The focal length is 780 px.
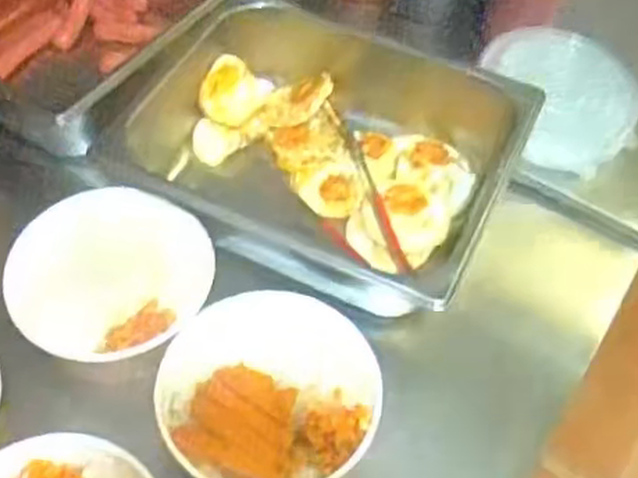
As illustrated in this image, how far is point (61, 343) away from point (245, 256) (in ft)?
0.606

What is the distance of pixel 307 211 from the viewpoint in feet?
2.455

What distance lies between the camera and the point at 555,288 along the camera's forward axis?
2.483ft

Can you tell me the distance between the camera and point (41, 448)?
54.7 centimetres

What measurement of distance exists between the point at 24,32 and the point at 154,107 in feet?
0.733

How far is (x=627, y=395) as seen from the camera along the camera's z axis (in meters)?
1.581

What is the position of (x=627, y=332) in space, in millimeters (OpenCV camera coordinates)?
(668, 203, 1713)

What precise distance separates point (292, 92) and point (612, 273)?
36.4cm

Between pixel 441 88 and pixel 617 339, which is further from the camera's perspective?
pixel 617 339

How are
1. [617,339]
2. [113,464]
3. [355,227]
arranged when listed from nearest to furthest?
[113,464], [355,227], [617,339]

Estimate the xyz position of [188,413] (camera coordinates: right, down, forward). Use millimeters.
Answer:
(-96, 128, 574)

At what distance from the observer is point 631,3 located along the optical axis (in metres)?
1.316

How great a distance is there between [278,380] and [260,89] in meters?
0.364

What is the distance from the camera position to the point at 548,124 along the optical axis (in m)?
0.808

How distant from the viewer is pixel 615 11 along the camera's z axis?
1.341m

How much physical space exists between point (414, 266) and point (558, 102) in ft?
0.795

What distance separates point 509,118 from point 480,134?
3.6cm

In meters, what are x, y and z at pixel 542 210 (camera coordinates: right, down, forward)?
(0.219, -0.028, 0.769)

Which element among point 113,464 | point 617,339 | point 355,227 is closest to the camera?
point 113,464

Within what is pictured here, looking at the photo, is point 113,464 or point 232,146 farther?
point 232,146

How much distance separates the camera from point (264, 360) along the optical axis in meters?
0.590

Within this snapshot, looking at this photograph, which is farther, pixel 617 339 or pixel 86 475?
pixel 617 339

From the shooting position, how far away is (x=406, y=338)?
709 millimetres
